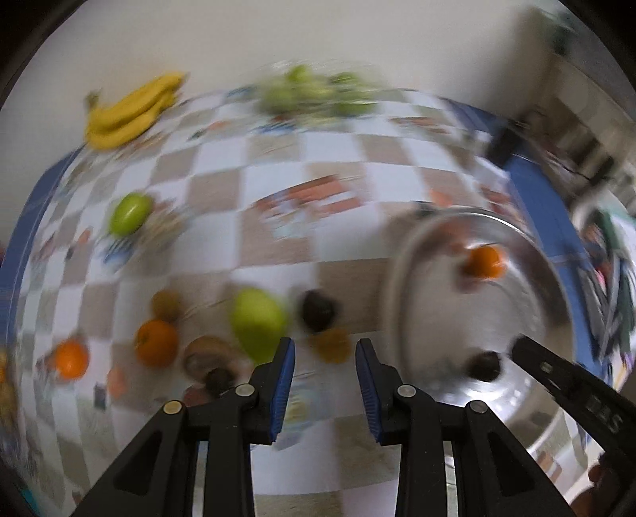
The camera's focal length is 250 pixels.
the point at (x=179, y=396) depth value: 151mm.
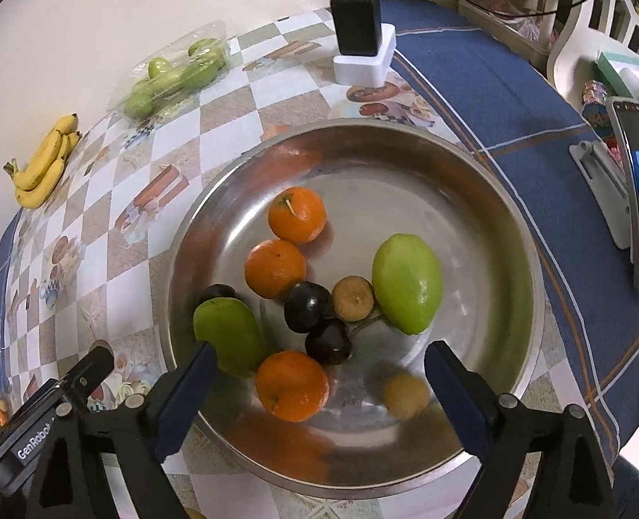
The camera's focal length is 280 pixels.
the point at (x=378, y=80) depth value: 226mm.
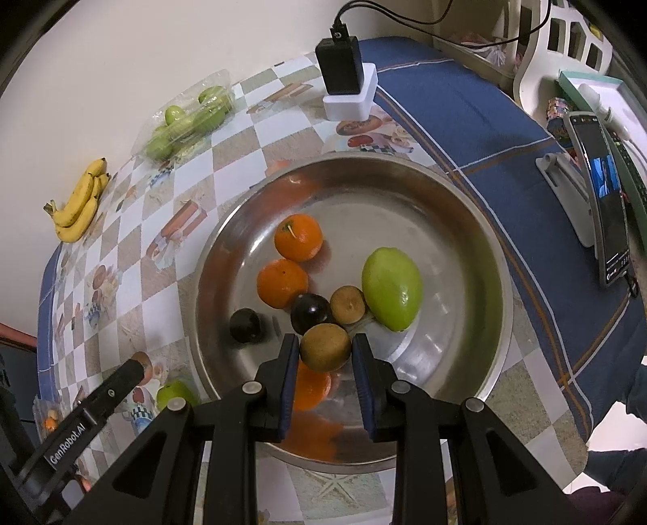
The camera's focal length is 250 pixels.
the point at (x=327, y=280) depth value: 192mm.
